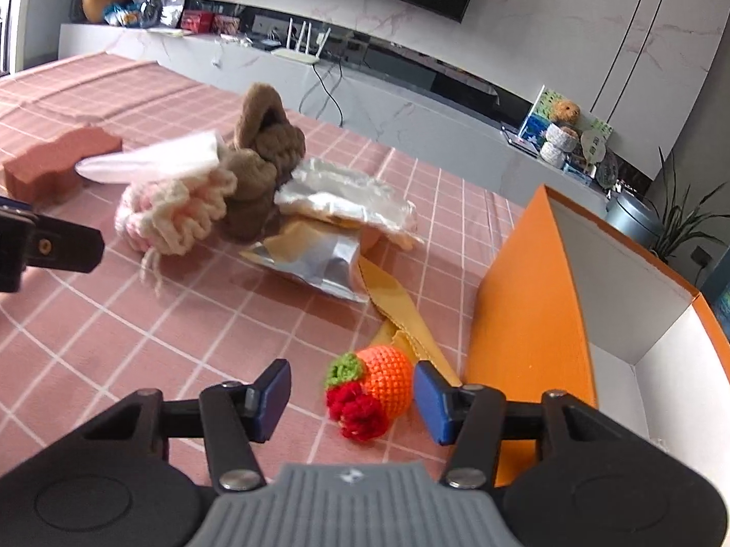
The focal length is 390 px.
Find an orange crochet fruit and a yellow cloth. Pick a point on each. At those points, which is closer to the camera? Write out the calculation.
Orange crochet fruit: pixel (387, 375), depth ~ 18.9 cm
Yellow cloth: pixel (405, 330), depth ~ 24.1 cm
Depths: 18.9 < 24.1
Closer to the camera: orange crochet fruit
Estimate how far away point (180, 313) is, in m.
0.22
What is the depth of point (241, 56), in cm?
141.1
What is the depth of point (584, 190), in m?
1.37
